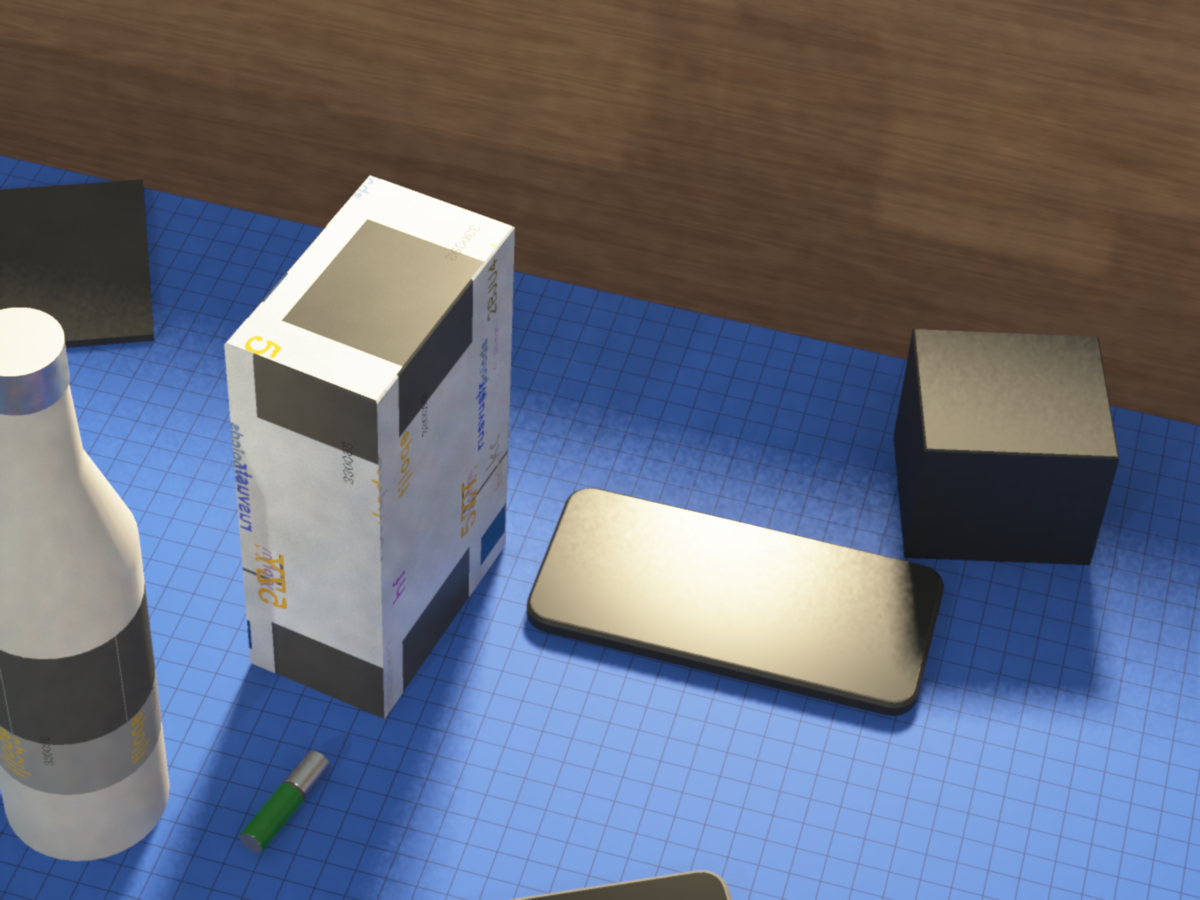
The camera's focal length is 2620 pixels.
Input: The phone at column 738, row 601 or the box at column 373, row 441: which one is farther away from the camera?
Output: The phone.
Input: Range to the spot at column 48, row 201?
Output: 46.6 inches.
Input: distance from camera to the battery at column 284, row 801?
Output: 37.6 inches.
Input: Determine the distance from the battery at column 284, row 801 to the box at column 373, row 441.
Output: 6.0 inches.
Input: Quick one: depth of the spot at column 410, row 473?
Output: 36.4 inches.
